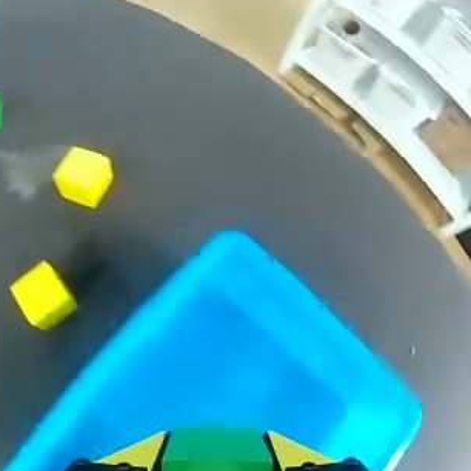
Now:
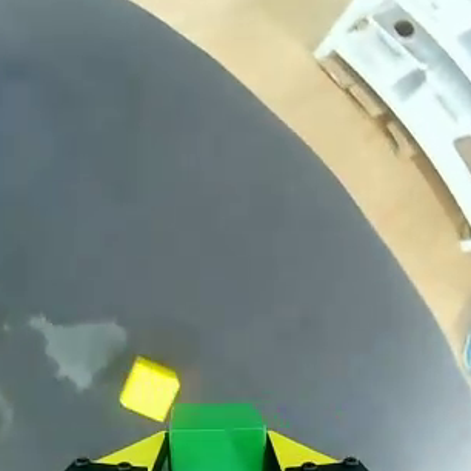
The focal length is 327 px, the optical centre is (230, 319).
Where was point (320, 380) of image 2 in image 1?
[251, 185]
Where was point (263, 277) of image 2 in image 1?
[189, 112]
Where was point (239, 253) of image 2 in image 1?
[169, 99]
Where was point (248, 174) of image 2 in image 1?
[179, 62]
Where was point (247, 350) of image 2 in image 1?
[173, 155]
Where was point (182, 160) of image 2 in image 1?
[130, 59]
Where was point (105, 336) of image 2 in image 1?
[54, 153]
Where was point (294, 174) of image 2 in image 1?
[216, 61]
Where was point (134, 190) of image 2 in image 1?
[94, 74]
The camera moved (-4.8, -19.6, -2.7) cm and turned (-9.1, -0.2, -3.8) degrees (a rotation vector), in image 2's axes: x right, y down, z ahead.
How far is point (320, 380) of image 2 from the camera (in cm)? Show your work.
Match in image 1: (251, 185)
Lens distortion: too large to triangulate
Depth by eye: about 25.6 cm
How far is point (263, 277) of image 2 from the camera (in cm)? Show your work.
Match in image 1: (189, 112)
Lens distortion: too large to triangulate
Depth by eye: about 24.6 cm
